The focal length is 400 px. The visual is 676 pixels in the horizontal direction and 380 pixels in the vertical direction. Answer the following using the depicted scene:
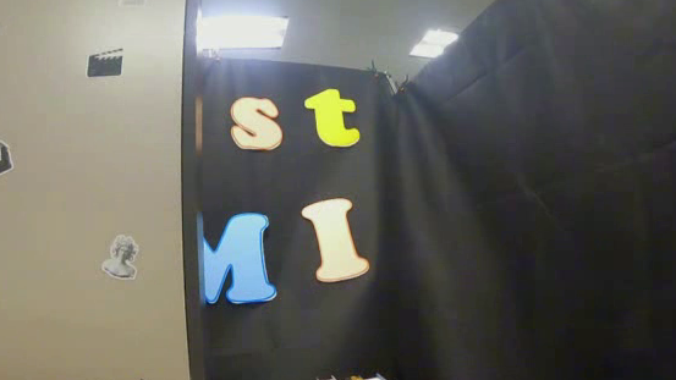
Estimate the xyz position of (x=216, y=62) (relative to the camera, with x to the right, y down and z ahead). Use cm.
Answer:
(-42.4, -54.2, 131.8)

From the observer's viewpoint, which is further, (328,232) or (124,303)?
(328,232)

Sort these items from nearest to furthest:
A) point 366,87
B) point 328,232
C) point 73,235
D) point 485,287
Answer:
point 73,235
point 485,287
point 328,232
point 366,87

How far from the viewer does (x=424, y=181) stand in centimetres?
120.8

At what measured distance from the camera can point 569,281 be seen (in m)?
0.69

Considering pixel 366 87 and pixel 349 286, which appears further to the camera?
pixel 366 87

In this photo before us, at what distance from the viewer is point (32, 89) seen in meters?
0.31

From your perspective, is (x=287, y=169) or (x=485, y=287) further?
(x=287, y=169)

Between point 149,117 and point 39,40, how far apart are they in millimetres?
191

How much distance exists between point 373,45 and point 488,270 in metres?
2.78

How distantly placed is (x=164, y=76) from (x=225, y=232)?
2.437 feet

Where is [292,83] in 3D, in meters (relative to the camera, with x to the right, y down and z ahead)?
(-0.153, -0.447, 1.385)

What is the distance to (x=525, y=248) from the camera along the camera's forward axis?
82.5cm

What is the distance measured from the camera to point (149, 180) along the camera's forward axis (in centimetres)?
36.0

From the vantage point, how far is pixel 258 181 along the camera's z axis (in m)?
1.16

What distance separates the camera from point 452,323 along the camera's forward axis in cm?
95.7

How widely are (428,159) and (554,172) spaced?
0.50m

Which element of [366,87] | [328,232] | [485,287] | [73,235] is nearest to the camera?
[73,235]

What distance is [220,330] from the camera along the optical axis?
3.107 ft

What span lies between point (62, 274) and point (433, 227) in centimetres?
99.0

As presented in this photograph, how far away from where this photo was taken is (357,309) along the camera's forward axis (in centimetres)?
106.6

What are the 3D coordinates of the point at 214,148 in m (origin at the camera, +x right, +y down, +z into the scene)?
(-0.381, -0.151, 1.162)

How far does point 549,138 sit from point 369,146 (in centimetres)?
67.8
